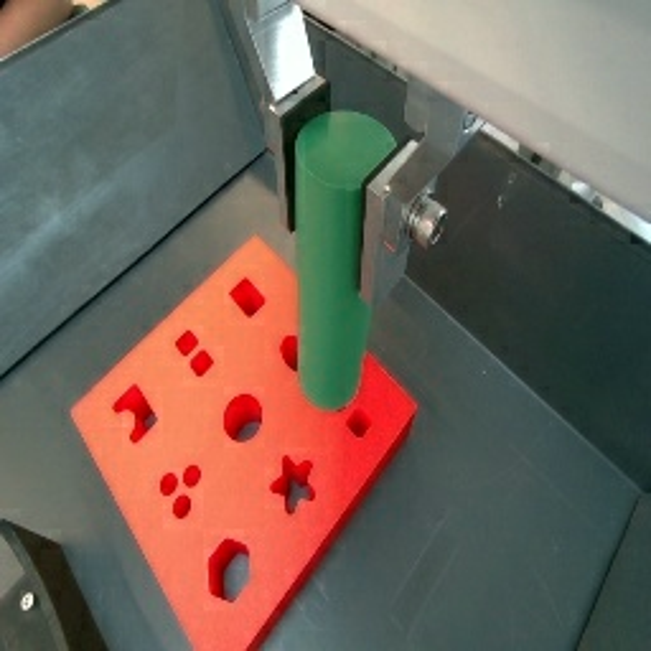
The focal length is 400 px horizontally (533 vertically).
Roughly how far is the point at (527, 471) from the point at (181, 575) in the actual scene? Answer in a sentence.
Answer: The direct distance between the point at (527, 471) and the point at (181, 575) works out to 315 mm.
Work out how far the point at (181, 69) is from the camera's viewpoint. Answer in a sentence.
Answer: Judging by eye, the point at (181, 69) is 512 mm from the camera.
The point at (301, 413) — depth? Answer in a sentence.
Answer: The point at (301, 413) is at a depth of 353 mm.
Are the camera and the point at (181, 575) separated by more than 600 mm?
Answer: No.
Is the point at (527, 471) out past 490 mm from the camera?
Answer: No.
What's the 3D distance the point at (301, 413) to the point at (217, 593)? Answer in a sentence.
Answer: The vector from the point at (301, 413) to the point at (217, 593) has a length of 128 mm.
